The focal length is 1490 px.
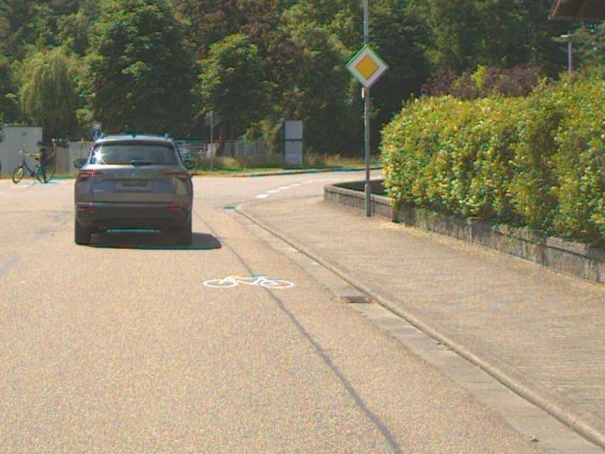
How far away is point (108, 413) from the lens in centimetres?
849

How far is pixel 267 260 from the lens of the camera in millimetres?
19519

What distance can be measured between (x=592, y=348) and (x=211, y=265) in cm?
821

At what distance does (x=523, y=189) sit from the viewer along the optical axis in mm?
17868

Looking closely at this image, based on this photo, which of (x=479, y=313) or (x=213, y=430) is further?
(x=479, y=313)

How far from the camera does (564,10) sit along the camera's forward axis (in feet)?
90.8

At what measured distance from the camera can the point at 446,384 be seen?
9.83m

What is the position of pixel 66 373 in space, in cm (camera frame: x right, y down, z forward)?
(-155, 92, 976)

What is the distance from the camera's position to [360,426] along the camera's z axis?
8295mm

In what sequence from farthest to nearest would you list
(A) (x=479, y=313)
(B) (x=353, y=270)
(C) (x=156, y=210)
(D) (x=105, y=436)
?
(C) (x=156, y=210)
(B) (x=353, y=270)
(A) (x=479, y=313)
(D) (x=105, y=436)

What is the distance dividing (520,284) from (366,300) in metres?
1.75

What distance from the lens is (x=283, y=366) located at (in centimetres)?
1037

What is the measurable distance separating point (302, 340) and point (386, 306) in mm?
2998

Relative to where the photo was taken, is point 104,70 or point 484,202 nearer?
point 484,202

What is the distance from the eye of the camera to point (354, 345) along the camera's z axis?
11.6 meters

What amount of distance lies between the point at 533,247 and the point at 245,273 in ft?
11.1

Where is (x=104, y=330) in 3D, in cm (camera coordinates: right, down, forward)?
(-161, 80, 1206)

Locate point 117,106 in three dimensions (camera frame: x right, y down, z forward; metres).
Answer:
(-9.41, -5.82, 74.94)

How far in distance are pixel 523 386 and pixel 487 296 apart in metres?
5.10

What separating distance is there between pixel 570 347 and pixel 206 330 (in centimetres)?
293

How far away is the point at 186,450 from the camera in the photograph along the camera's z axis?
753 centimetres

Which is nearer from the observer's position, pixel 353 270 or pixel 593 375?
pixel 593 375

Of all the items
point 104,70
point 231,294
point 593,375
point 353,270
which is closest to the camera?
point 593,375
